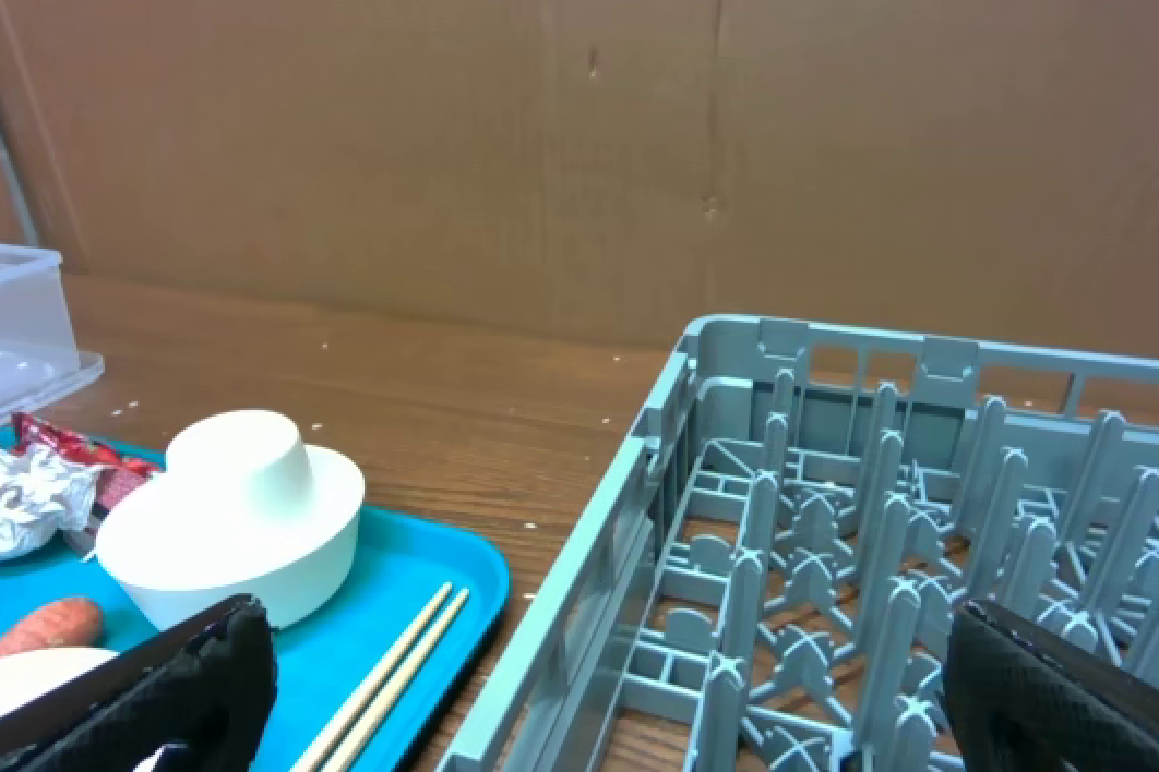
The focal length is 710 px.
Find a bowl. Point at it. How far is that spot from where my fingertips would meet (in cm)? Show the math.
Where the fingertips would meet: at (605, 636), depth ≈ 9.5 cm
Bowl: at (236, 524), depth ≈ 32.1 cm
Forward = object depth - fingertip depth = 32.1 - 9.5 = 22.6 cm
Right of the fingertips ≈ -16.8 cm
Down from the fingertips ≈ 3.3 cm
Distance = sqrt(forward^2 + right^2 + down^2) = sqrt(22.6^2 + (-16.8)^2 + 3.3^2) = 28.4 cm
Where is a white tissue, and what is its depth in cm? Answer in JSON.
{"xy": [18, 498], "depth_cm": 37.0}
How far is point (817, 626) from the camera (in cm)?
34.1
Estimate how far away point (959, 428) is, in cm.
40.7
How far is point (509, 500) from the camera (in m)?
0.443
